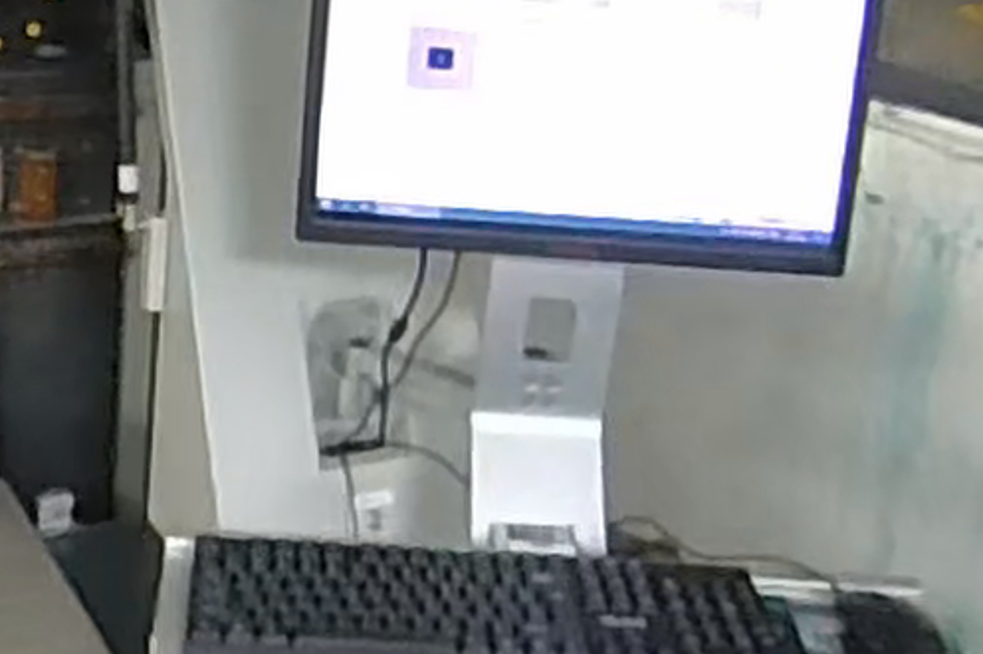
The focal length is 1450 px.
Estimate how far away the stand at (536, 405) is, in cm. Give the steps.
Edges: (553, 260), (534, 549)
Physical span ≈ 23.6 cm
Span in the image = √((553 − 534)² + (549 − 260)²) = 290 px
Depth = focal length × physical span / span in the image = 1450 × 23.6 / 290 = 118.0 cm
